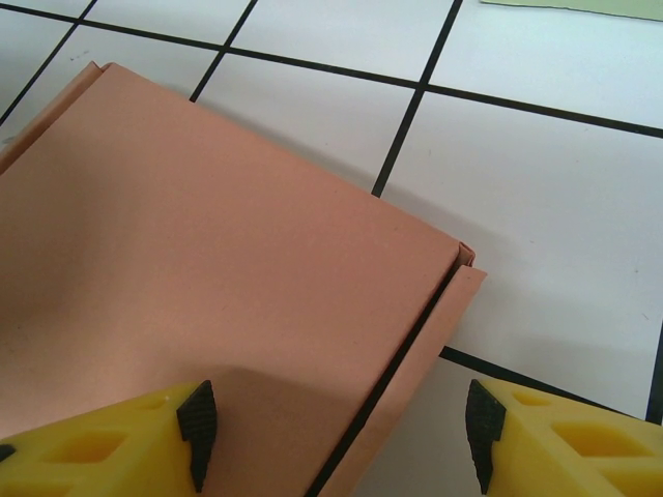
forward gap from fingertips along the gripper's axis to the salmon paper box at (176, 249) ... 1.2 in
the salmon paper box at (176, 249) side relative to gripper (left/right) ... left
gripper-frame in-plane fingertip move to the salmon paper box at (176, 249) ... left: 1.7 in; up: 0.9 in
